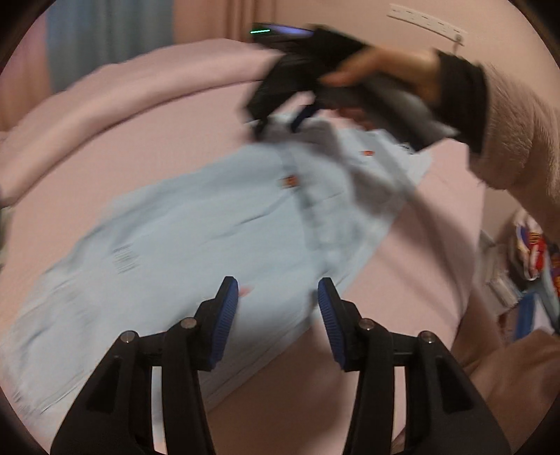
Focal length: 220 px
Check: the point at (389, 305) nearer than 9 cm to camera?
No
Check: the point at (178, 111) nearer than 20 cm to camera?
No
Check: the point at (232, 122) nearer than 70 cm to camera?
Yes
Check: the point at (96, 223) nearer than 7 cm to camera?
No
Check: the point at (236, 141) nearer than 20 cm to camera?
No
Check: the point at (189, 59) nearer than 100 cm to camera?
Yes
